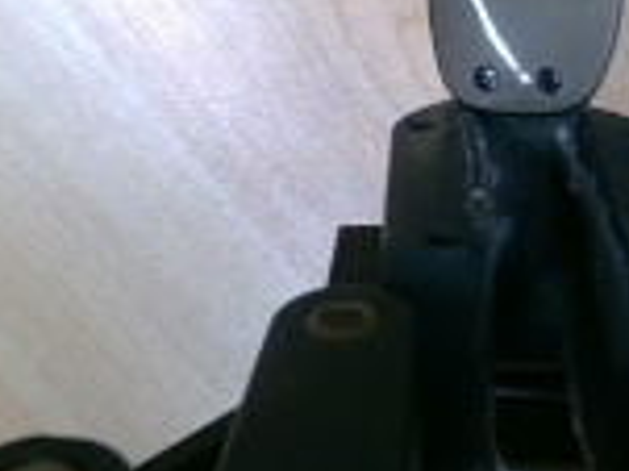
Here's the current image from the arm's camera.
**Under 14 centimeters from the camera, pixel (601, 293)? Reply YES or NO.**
YES

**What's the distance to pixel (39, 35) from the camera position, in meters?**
0.178 meters

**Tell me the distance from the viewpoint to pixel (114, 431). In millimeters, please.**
190 millimeters

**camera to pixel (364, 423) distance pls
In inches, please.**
2.5 inches

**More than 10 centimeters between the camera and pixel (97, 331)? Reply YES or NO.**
YES

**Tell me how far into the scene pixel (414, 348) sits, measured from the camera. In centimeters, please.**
7.2 centimeters

